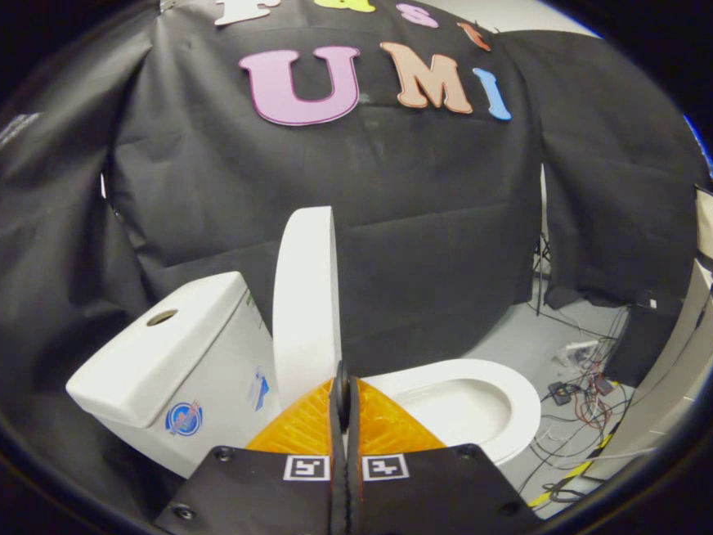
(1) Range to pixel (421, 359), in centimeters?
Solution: 89.2
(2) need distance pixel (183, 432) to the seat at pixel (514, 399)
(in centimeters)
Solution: 47.3
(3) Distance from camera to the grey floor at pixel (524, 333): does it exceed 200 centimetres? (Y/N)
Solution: N
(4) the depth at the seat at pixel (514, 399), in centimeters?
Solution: 34.5
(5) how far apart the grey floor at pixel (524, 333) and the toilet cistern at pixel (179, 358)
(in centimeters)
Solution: 135.3
